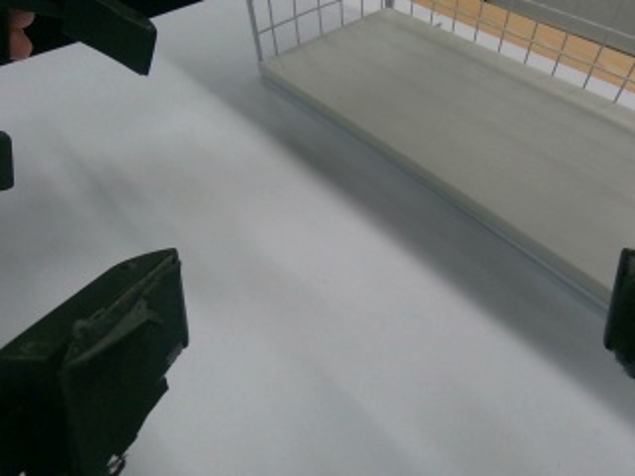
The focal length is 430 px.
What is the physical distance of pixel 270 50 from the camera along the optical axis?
397 millimetres

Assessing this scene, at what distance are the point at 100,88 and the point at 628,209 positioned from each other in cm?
40.1

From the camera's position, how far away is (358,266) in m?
0.241

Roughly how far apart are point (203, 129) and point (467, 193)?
0.653ft

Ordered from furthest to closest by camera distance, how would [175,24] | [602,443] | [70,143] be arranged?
[175,24] > [70,143] > [602,443]

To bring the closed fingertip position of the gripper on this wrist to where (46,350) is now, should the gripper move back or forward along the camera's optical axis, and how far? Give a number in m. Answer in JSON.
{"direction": "back", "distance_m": 0.054}

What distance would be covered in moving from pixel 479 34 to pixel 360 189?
0.235m

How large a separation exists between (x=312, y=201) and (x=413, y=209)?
0.210 ft

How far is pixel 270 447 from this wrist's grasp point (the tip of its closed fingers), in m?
0.118

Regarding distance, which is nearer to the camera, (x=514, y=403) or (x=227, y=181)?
(x=514, y=403)

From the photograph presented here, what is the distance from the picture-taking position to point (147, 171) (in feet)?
0.998

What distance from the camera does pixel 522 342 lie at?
0.669ft

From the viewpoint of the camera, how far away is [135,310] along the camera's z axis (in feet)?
0.235

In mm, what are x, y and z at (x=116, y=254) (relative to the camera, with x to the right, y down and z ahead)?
(-115, 10, 260)

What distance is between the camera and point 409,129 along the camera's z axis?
0.293 meters

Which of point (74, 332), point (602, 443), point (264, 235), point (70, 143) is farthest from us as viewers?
point (70, 143)

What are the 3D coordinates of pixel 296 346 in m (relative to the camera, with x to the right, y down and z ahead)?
(-0.010, 0.053, 0.215)

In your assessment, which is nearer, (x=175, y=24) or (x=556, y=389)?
(x=556, y=389)

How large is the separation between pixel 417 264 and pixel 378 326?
4.5 centimetres

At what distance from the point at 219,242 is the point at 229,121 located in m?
0.119

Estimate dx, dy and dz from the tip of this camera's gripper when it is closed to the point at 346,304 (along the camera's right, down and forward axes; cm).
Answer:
(-0.4, 2.8, 11.6)

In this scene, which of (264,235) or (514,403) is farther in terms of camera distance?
(264,235)

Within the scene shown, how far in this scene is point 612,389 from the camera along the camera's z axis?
18.5 centimetres

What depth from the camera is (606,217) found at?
0.229m

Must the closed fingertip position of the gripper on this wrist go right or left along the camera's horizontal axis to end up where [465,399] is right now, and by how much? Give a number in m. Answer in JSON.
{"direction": "right", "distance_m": 0.048}

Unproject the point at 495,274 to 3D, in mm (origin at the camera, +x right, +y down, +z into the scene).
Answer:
(98, 20, 230)

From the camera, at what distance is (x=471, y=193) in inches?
9.85
